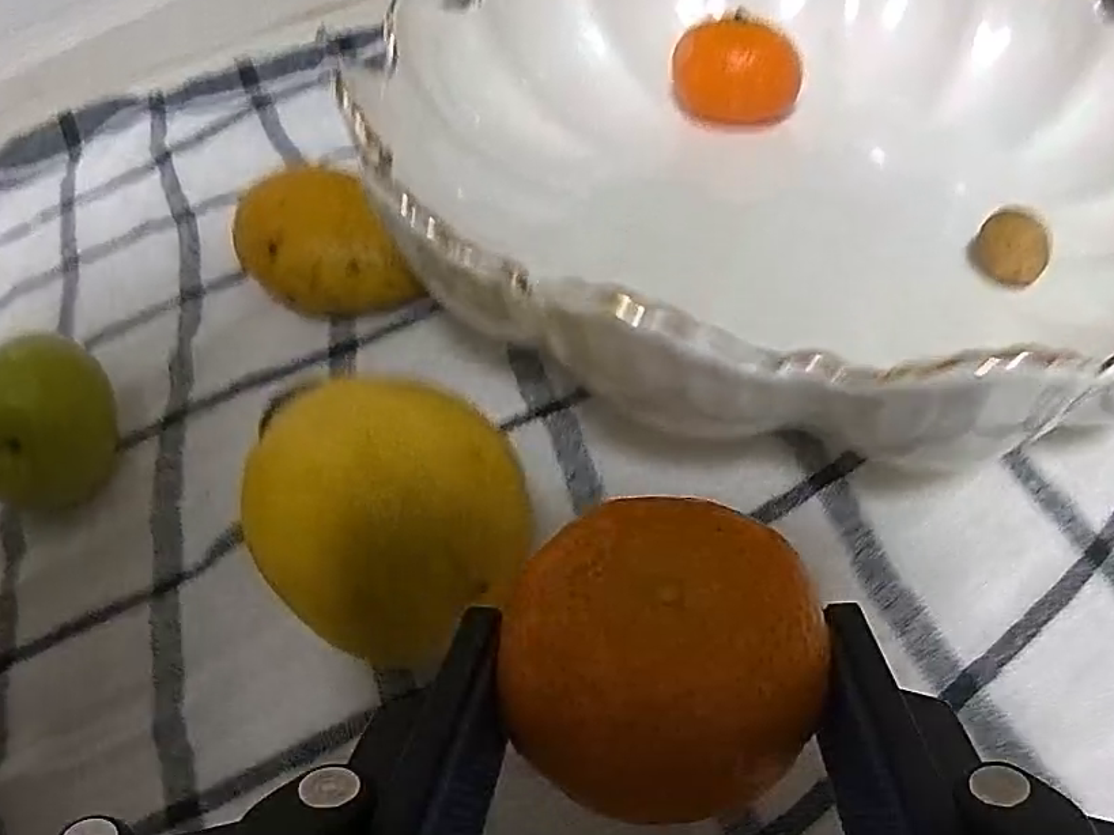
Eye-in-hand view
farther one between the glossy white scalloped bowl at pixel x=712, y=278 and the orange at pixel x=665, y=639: glossy white scalloped bowl
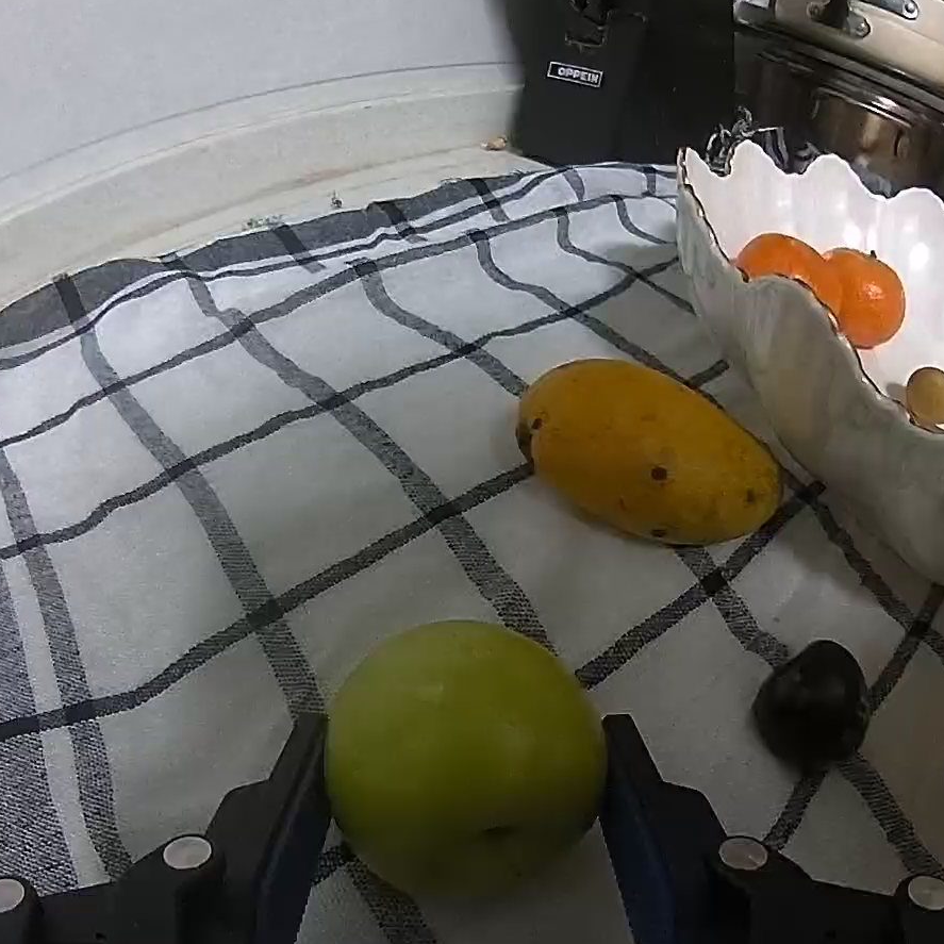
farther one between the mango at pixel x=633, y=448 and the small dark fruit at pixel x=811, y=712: mango
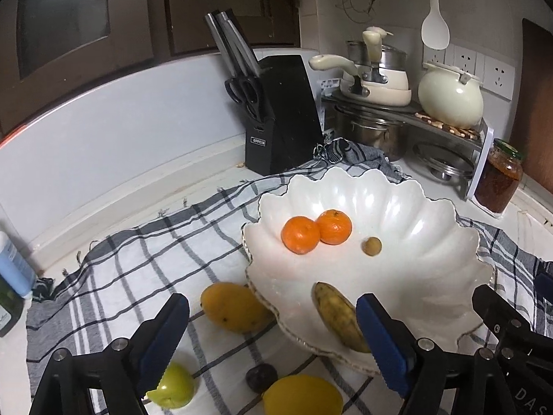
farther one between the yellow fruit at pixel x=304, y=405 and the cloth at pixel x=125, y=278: cloth
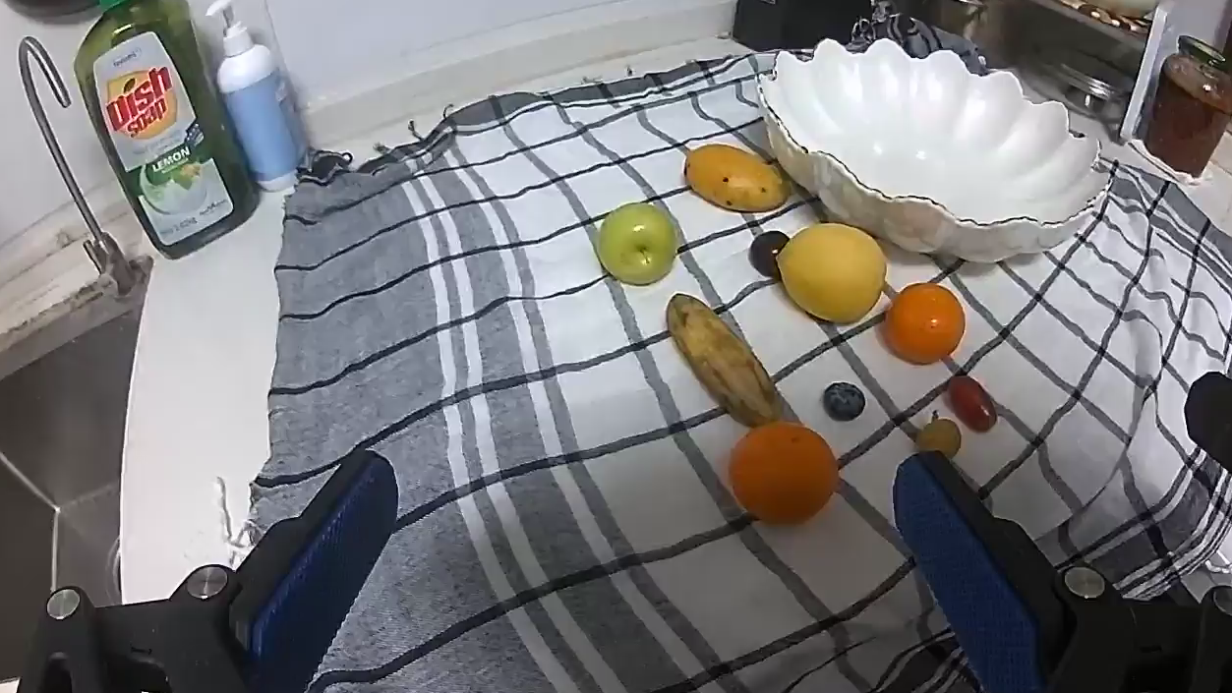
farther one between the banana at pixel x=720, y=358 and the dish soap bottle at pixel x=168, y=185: dish soap bottle
